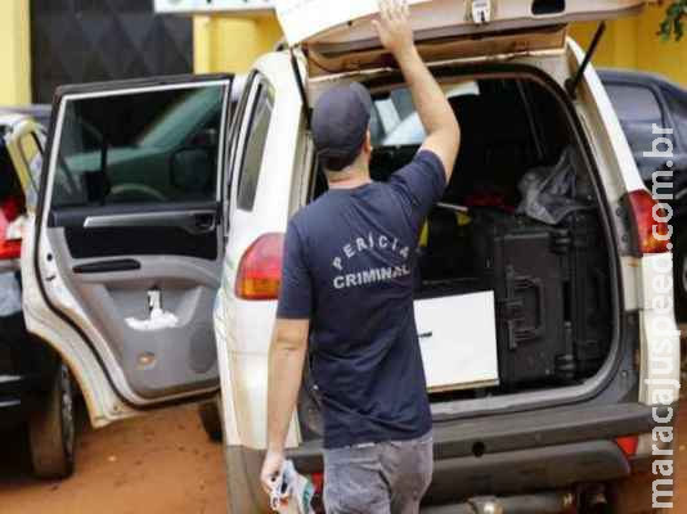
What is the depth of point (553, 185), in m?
4.82
